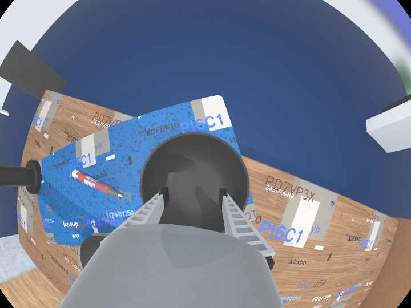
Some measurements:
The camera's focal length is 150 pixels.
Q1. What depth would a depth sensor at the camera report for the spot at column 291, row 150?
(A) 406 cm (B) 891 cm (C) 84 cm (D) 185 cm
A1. (C)

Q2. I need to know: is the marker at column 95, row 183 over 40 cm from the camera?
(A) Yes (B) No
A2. (B)

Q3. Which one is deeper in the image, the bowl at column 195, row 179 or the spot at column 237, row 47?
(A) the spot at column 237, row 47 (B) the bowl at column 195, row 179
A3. (A)

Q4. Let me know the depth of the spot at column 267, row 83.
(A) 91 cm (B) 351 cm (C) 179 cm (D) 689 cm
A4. (A)

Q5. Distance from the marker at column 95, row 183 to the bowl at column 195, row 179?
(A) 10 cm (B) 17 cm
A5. (B)

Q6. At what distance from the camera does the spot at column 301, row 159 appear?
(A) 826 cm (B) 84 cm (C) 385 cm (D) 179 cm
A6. (B)

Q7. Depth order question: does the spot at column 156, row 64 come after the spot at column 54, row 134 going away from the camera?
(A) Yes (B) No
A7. (A)

